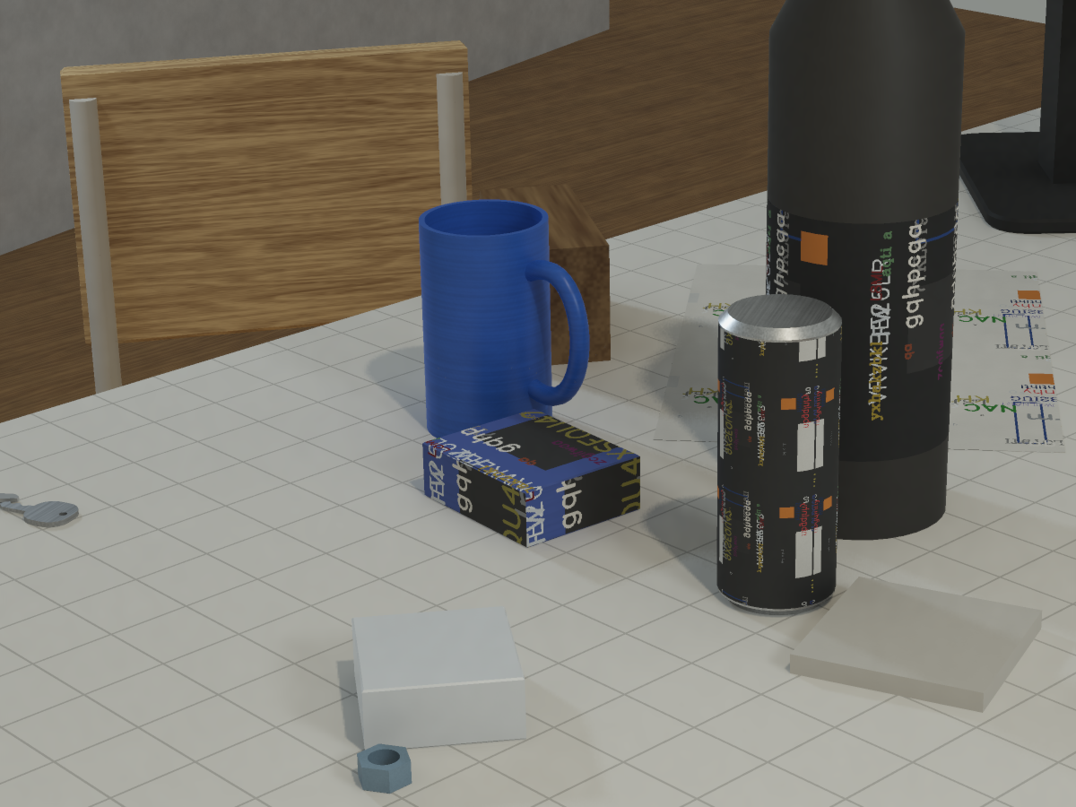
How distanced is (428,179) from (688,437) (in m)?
1.382

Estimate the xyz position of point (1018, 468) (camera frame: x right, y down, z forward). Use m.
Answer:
(0.240, 0.033, 1.238)

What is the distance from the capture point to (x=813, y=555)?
107.8 centimetres

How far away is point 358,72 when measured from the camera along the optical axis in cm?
257.4

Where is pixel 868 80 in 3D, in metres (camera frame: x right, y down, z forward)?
(0.145, -0.141, 1.082)

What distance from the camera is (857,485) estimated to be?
3.777 feet

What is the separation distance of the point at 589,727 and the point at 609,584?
0.443 ft

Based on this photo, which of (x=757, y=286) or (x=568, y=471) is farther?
(x=757, y=286)

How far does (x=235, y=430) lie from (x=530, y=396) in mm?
161

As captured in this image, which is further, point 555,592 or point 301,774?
point 555,592

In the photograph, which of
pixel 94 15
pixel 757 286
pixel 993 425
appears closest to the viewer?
pixel 993 425

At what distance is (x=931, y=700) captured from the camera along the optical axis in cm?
101.1

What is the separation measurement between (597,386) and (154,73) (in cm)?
128.8

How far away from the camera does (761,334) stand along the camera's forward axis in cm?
104.1

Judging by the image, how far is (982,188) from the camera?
5.466ft

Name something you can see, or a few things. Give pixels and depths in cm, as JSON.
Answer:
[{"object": "mug", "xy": [493, 315], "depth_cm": 125.3}, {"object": "can", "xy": [778, 453], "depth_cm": 105.7}]

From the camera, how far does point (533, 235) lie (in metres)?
1.251

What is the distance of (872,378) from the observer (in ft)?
3.714
